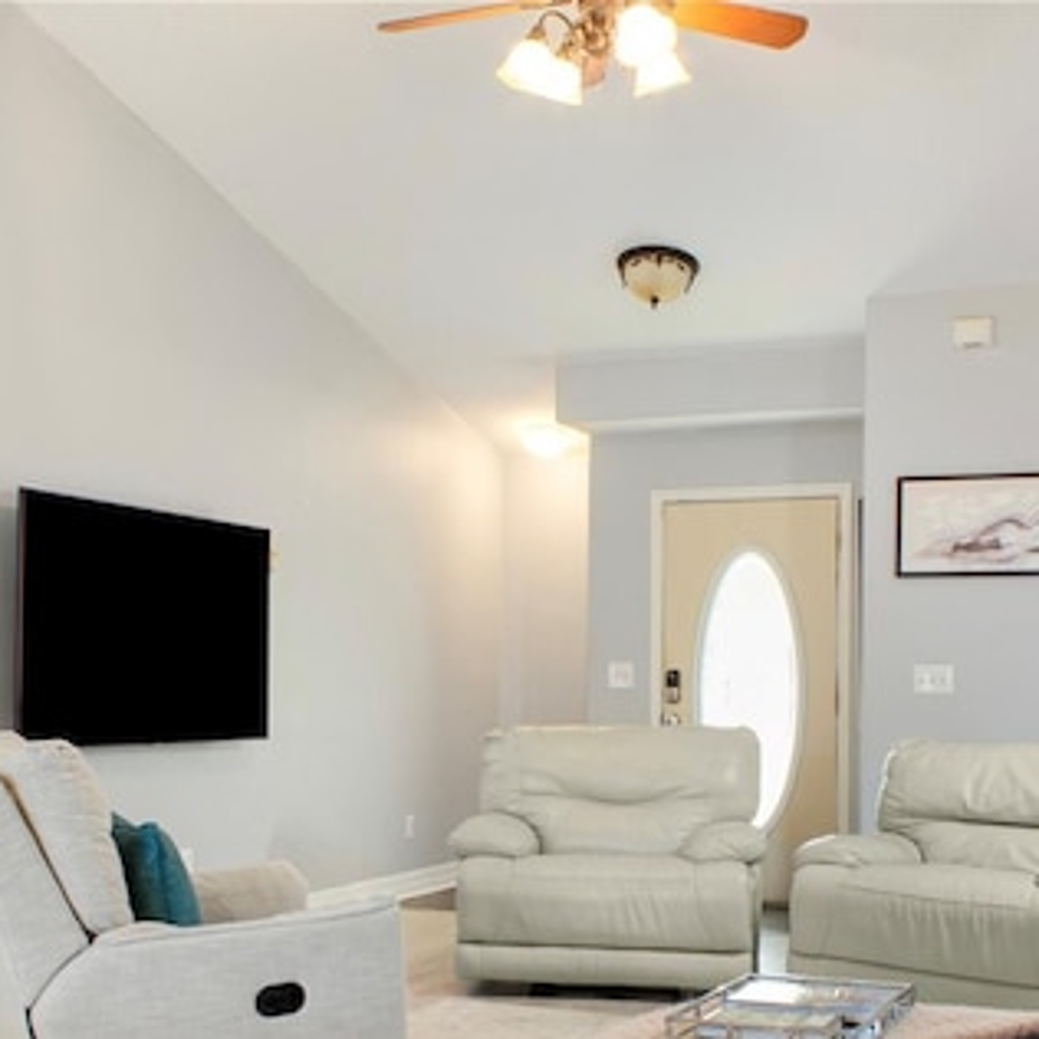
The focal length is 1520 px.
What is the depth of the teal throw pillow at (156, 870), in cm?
319.1
